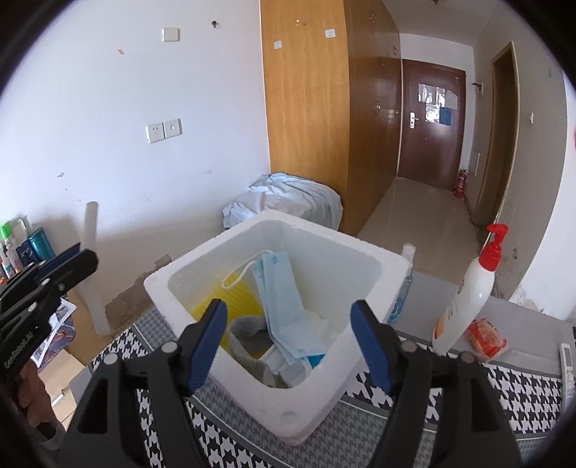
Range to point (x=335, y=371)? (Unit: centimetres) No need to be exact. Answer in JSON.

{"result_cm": 10}

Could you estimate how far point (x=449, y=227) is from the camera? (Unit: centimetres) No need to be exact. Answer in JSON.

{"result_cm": 189}

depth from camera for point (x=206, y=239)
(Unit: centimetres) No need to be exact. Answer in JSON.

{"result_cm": 125}

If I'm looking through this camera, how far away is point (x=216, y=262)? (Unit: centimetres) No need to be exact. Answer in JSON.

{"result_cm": 21}

